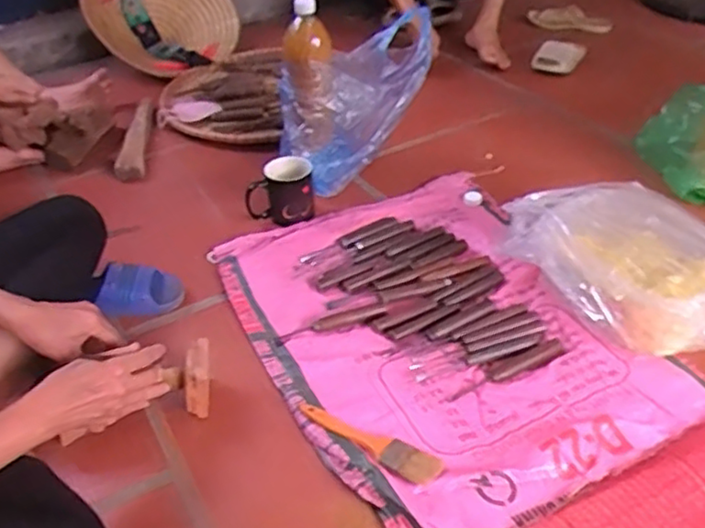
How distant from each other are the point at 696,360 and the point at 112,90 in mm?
1145

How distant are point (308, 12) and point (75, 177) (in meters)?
0.51

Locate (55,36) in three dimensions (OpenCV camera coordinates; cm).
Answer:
(-60.4, -46.4, 133.6)

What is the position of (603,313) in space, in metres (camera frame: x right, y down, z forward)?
(0.313, 0.062, 0.844)

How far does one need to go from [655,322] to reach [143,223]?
790mm

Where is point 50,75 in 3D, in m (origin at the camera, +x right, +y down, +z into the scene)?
(-0.664, -0.414, 1.441)

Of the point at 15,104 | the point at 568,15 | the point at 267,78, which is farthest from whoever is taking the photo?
the point at 568,15

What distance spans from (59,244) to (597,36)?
136.5cm

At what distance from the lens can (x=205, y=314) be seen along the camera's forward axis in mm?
945

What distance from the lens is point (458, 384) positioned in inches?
32.85

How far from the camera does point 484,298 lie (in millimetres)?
945

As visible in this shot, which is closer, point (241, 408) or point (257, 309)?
point (241, 408)

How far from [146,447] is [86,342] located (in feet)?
0.46

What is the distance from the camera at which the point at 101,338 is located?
744mm

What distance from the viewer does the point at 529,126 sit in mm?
1284

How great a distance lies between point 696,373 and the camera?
2.752 feet

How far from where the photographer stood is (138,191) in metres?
1.17

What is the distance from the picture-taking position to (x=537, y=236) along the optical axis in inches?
35.95

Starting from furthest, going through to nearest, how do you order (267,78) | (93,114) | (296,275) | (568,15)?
(568,15) > (267,78) > (93,114) > (296,275)

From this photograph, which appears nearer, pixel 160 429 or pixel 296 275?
pixel 160 429

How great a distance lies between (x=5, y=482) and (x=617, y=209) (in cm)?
81.6

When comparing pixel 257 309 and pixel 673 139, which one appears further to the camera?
pixel 673 139

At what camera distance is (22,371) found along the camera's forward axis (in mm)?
752
